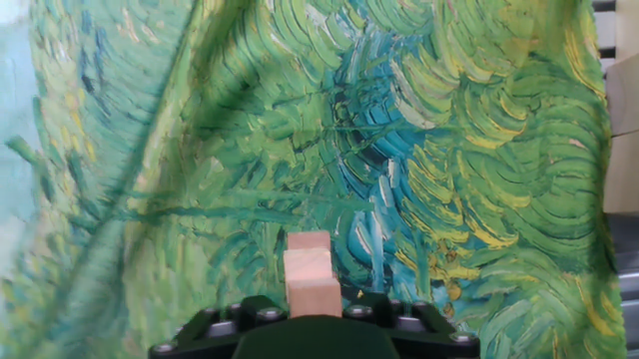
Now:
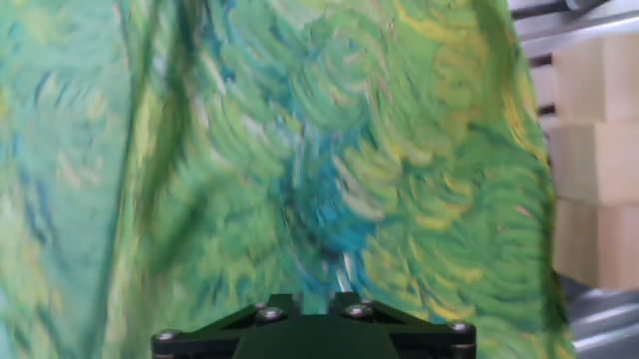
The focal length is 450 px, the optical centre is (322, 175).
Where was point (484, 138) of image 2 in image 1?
[543, 66]
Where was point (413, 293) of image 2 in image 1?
[455, 210]
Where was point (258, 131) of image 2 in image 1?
[320, 21]
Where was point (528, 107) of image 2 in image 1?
[589, 44]
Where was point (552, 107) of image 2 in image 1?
[613, 50]
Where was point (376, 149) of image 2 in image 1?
[436, 60]
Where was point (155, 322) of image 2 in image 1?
[186, 190]
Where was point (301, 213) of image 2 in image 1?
[350, 110]
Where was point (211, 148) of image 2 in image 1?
[272, 29]
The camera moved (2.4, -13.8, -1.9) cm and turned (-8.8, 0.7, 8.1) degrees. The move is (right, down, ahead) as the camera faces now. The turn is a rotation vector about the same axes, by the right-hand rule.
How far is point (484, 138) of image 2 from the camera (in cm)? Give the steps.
Same point in image 1: (543, 66)
Lens distortion: small
Without the rotation = (543, 66) rotated by (8.8, -0.7, -8.1) degrees = (525, -42)
Shift in y = -42 - 138 = -180 px
Pixels from centre = -42 - 175 = -217 px
Depth = (focal length * move down - pixels from centre * move ahead) / shift = (450 * (-13.8) - (-217) * (-1.9)) / (-180) = (-6210 - 412.3) / (-180) = -6622.3 / (-180) = 36.8 cm
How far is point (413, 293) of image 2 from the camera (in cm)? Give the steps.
Same point in image 1: (455, 210)
Lens distortion: small
Without the rotation = (455, 210) rotated by (8.8, -0.7, -8.1) degrees = (448, 122)
Shift in y = 122 - 293 = -171 px
Pixels from centre = 122 - 175 = -53 px
Depth = (focal length * move down - pixels from centre * move ahead) / shift = (450 * (-13.8) - (-53) * (-1.9)) / (-171) = (-6210 - 100.7) / (-171) = -6310.7 / (-171) = 36.9 cm
